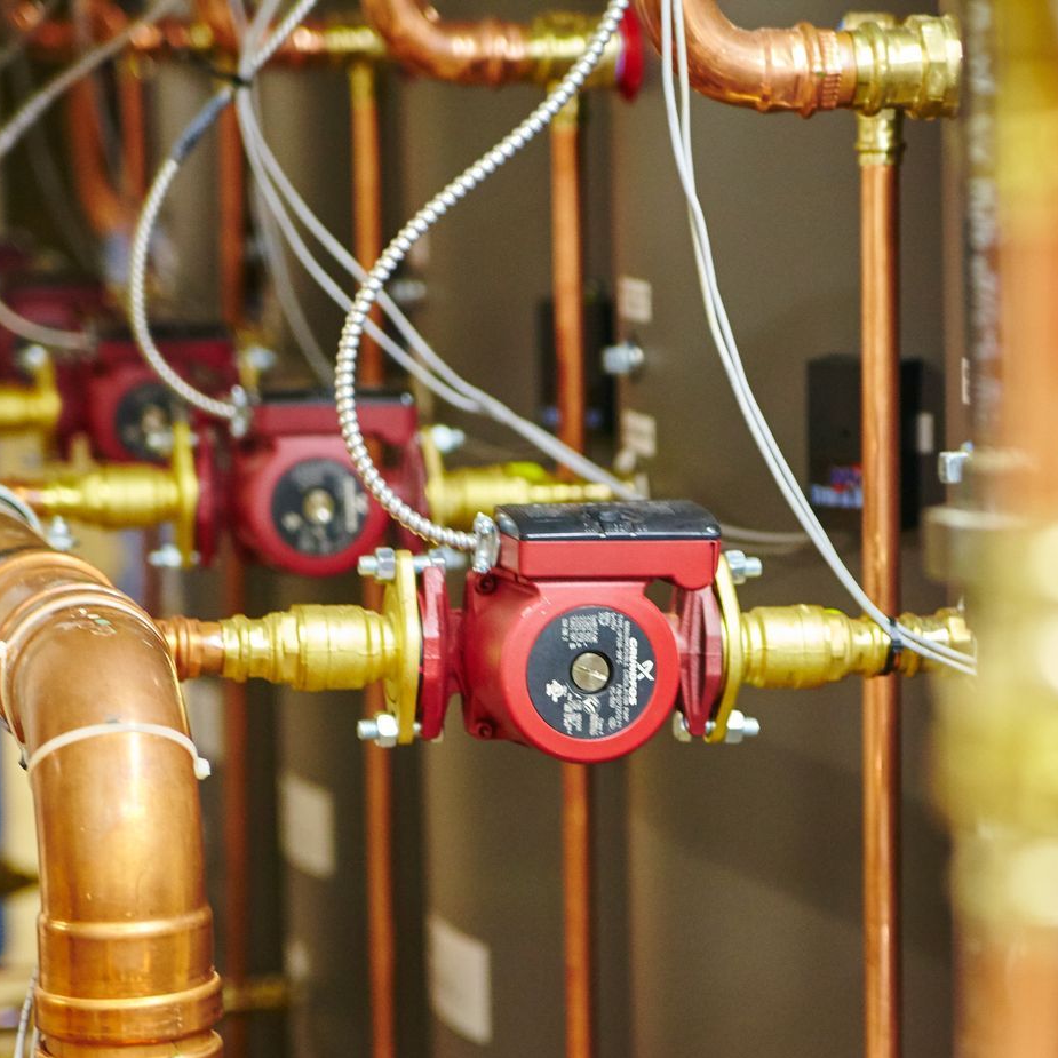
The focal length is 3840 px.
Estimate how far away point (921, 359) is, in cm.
198.4
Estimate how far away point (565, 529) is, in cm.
185.1
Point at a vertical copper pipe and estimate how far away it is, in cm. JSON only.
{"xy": [574, 869], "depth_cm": 235.5}
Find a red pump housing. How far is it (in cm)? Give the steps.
Pixel: (583, 628)
Edges: (426, 705), (720, 563)
Apparent size = √((720 − 426)² + (705 − 563)²) = 326 px
True size ≈ 15.8 cm
Depth = focal length × true size / apparent size = 3840 × 15.8 / 326 = 186.1 cm
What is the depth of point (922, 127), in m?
1.949
